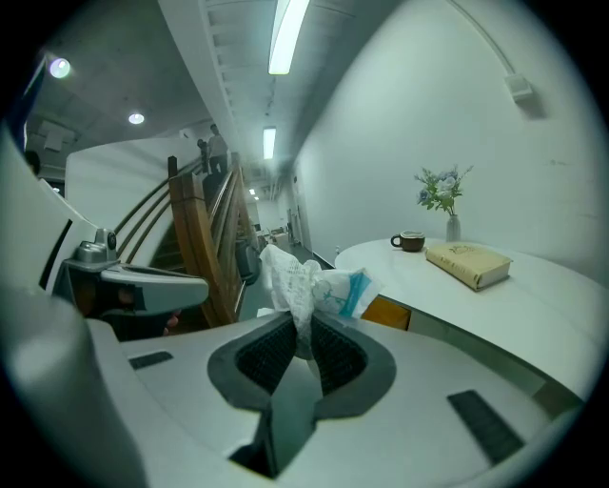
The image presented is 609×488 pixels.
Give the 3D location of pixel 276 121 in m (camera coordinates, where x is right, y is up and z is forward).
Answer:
(-0.467, 1.989, 1.935)

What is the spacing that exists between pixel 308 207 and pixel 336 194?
1.178 meters

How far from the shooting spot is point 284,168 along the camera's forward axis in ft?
11.732

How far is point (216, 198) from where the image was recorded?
117.4 centimetres

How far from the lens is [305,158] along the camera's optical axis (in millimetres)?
2300

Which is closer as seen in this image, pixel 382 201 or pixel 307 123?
pixel 382 201

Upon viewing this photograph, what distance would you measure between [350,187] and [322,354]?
4.547 feet

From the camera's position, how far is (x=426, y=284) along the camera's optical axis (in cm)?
28.0

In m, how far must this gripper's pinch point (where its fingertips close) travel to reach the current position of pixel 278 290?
0.021

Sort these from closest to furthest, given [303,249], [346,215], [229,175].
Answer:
[346,215] < [229,175] < [303,249]

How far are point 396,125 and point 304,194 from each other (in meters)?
2.226

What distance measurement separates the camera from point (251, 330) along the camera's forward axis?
0.070m

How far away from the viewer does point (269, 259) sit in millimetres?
119

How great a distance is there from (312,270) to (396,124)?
3.396 feet

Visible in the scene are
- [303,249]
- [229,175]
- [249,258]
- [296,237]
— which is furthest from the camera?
[296,237]

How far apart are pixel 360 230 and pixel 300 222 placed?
251.2 centimetres

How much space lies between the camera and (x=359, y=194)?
116.9 cm

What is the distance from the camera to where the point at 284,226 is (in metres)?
4.455

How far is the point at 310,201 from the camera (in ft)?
8.292

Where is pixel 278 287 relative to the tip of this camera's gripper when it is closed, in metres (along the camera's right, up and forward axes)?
(-0.014, 0.018, 0.001)

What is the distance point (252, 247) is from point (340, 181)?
5.428ft

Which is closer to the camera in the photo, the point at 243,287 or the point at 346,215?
the point at 346,215

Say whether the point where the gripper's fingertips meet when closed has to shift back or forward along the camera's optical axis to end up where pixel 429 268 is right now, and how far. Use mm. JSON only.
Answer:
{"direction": "forward", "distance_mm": 235}

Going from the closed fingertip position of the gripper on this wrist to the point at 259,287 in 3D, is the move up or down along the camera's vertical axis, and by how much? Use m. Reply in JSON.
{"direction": "down", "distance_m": 0.589}

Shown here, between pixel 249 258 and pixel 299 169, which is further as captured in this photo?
pixel 299 169

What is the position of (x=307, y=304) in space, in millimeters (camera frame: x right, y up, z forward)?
(2, -45, 101)

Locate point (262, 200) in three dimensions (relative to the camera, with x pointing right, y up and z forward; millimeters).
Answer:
(-1292, 1272, 4169)
